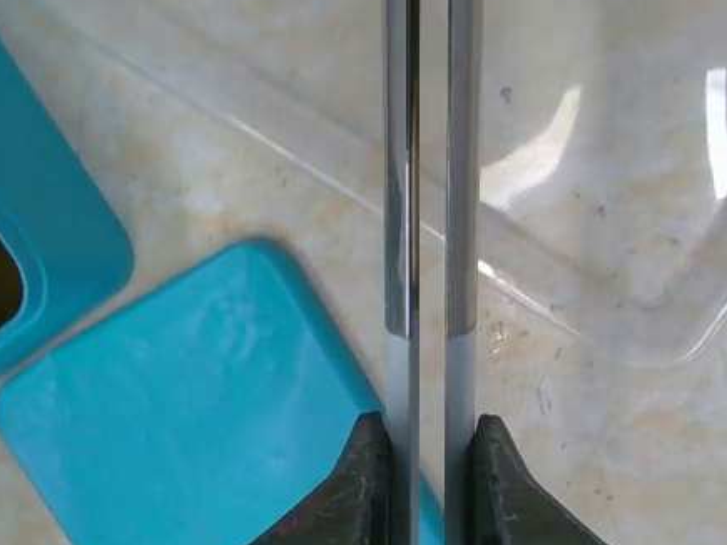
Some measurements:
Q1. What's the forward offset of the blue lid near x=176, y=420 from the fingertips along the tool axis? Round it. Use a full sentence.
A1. Depth-wise, along the approach, the blue lid near x=176, y=420 lies in front of the fingers by 10 cm.

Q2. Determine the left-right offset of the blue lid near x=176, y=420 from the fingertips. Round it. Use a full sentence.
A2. Relative to the jaws, the side-to-side position of the blue lid near x=176, y=420 is 13 cm to the left.

